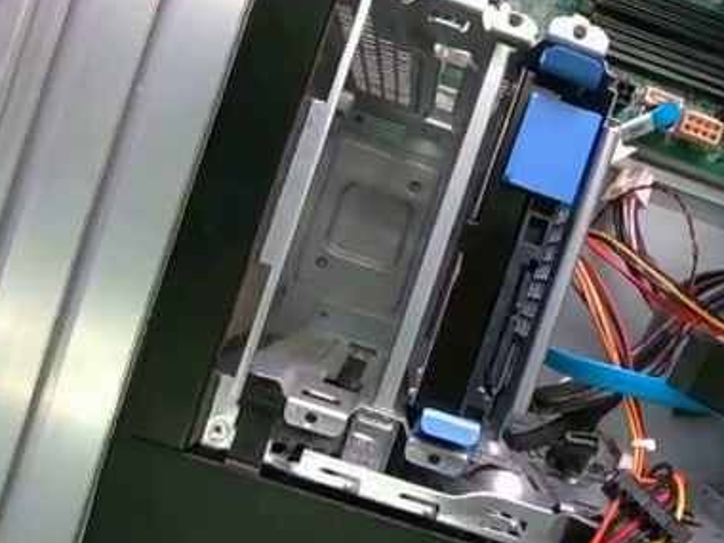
Depth of the spot near (x=362, y=250) from the viewer? Round it. Tell me briefly.
Answer: It's about 36 cm away.
From the camera's point of view, how much farther is point (x=410, y=151) than point (x=159, y=427)? Round it. Tell me briefly.
Answer: Looks like 17 cm.
What's the depth of the spot near (x=522, y=296) in this frame? Round it. Tell me briefly.
Answer: Roughly 21 cm.
depth of point (x=138, y=416)
Round it. Tell me briefly.
Answer: Roughly 20 cm from the viewpoint.
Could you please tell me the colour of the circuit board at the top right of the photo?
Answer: Green
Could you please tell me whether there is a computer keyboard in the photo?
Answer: No, there isn't
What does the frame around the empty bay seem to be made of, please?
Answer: Metal
